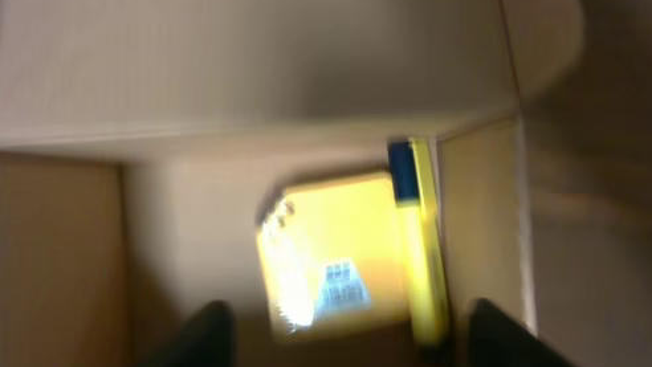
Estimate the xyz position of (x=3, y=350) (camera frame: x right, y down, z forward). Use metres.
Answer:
(-0.110, 0.057, 0.153)

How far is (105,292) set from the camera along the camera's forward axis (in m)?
0.223

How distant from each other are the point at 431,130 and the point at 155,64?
11.6 centimetres

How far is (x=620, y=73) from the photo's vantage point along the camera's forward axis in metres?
0.252

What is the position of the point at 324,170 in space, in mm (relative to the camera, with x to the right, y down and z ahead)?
(-1, -8, 246)

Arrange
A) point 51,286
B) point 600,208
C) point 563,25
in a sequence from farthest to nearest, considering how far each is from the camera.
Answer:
point 600,208 → point 51,286 → point 563,25

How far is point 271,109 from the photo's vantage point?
0.497 feet

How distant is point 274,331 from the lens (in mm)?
236

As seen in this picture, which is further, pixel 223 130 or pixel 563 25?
pixel 223 130

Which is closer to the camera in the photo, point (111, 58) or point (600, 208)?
point (111, 58)

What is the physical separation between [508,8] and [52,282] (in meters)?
0.210

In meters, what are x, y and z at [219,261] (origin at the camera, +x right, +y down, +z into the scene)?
(-0.060, 0.044, 0.248)

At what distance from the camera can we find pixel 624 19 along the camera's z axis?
25.1cm

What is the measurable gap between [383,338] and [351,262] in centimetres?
5.1

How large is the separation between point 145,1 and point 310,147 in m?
0.105

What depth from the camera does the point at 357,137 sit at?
20.4 cm

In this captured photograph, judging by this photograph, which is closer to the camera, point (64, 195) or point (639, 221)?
point (64, 195)

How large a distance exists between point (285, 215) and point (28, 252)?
11.1 centimetres

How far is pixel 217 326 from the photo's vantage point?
8.8 cm

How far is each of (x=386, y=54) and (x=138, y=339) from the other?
20.7cm

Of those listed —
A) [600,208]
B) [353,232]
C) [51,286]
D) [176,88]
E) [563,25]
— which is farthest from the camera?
[600,208]

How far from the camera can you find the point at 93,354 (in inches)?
8.22

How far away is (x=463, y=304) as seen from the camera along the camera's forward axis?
0.217 m
